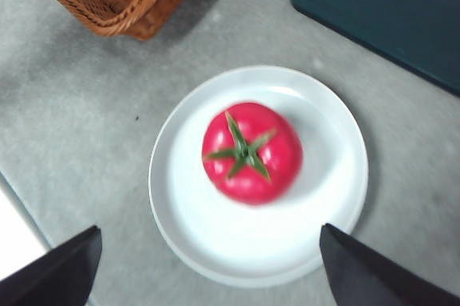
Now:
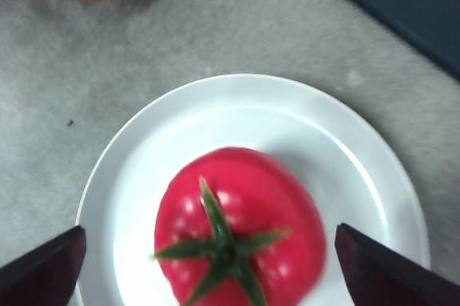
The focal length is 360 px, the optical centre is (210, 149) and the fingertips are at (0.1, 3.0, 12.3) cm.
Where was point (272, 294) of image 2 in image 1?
[271, 172]
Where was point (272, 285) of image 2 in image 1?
[271, 166]
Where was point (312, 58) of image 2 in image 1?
[291, 56]
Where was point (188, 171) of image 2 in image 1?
[220, 115]
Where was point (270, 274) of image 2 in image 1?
[269, 160]
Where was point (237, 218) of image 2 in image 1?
[249, 133]
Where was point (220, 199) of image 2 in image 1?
[239, 124]
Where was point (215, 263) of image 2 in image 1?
[237, 158]
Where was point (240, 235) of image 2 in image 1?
[251, 142]
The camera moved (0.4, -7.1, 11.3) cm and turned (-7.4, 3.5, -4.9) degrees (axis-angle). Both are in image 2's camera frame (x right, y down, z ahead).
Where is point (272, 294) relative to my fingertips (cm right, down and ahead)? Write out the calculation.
In image 1: (271, 172)
Lens distortion: small
Without the rotation = (271, 172) rotated by (7.4, -3.5, 4.9) degrees = (248, 130)
Parallax in y = 130 − 294 = -164 px
Pixels from centre = 130 − 149 = -19 px
Depth = (focal length × move down − pixels from centre × move ahead) ÷ parallax = (360 × (-7.1) − (-19) × 11.3) ÷ (-164) = (-2556 − (-214.7)) ÷ (-164) = -2341.3 ÷ (-164) = 14.3 cm
Right of the camera = (x − centre x) × depth ÷ focal length = (272 − 210) × 14.3 ÷ 360 = 2.5 cm
Down from the camera = (y − centre y) × depth ÷ focal length = (294 − 149) × 14.3 ÷ 360 = 5.8 cm
From the fingertips = (right, down, depth) − fingertips = (2.5, 5.8, 14.3) − (0.1, 3.0, 12.3) = (2.4, 2.8, 2.0) cm
Would the fingertips close on that exact spot? no
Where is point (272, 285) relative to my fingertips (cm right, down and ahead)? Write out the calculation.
In image 1: (271, 166)
Lens distortion: small
Without the rotation = (271, 166) rotated by (7.4, -3.5, 4.9) degrees = (249, 124)
Parallax in y = 124 − 285 = -161 px
Pixels from centre = 124 − 149 = -25 px
Depth = (focal length × move down − pixels from centre × move ahead) ÷ parallax = (360 × (-7.1) − (-25) × 11.3) ÷ (-161) = (-2556 − (-282.5)) ÷ (-161) = -2273.5 ÷ (-161) = 14.1 cm
Right of the camera = (x − centre x) × depth ÷ focal length = (272 − 210) × 14.1 ÷ 360 = 2.4 cm
Down from the camera = (y − centre y) × depth ÷ focal length = (285 − 149) × 14.1 ÷ 360 = 5.3 cm
From the fingertips = (right, down, depth) − fingertips = (2.4, 5.3, 14.1) − (0.1, 3.0, 12.3) = (2.3, 2.3, 1.8) cm
Would the fingertips close on that exact spot? no
